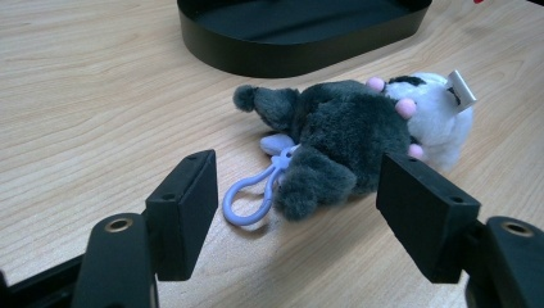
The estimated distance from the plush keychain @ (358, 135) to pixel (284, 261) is 0.070 metres.
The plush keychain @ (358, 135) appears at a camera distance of 0.132 metres.
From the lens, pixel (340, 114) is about 0.135 metres away.
